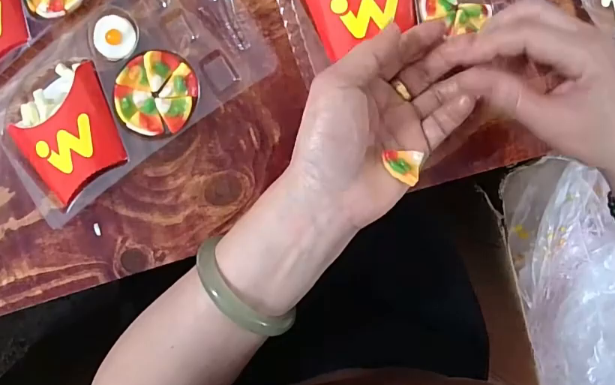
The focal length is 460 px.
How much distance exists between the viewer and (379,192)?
252 millimetres

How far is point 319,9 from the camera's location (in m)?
0.293

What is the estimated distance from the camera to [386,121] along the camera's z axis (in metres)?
0.275

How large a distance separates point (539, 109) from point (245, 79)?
192mm

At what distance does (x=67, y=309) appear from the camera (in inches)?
38.01

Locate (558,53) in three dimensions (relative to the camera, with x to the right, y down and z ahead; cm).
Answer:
(12.9, -7.6, 20.8)

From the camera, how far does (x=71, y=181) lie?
0.285 m

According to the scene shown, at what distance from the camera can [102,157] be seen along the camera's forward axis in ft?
0.936

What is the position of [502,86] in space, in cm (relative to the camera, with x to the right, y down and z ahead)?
(10.2, -5.8, 22.5)

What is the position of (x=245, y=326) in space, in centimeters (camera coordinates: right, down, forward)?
(-3.7, 7.7, 25.9)

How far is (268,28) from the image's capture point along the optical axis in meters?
0.311

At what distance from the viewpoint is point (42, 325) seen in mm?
973

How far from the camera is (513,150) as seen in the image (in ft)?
1.117
